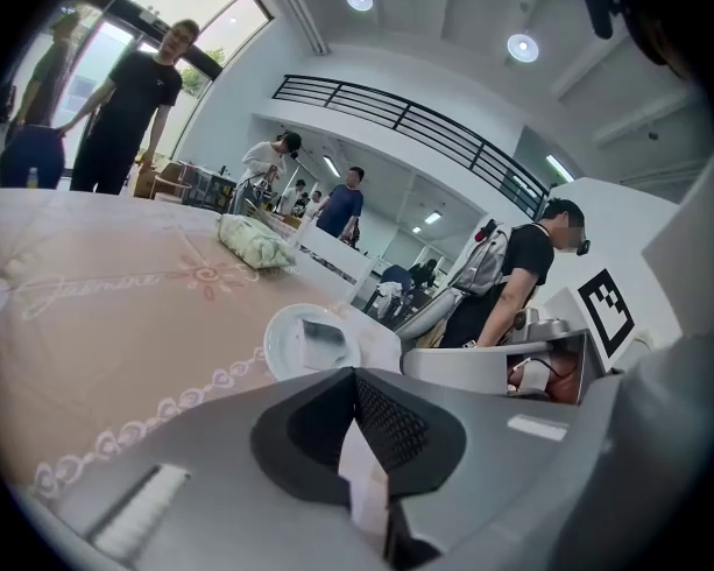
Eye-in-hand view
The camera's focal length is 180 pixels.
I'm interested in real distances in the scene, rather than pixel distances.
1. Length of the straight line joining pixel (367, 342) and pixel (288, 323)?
about 14.9 cm
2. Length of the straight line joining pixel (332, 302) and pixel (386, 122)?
about 361.0 cm
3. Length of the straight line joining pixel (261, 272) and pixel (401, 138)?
about 328.3 cm
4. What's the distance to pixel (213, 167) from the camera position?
about 256.7 cm
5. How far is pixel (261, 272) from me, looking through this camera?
about 31.8 cm
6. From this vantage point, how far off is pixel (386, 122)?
about 243.0 cm
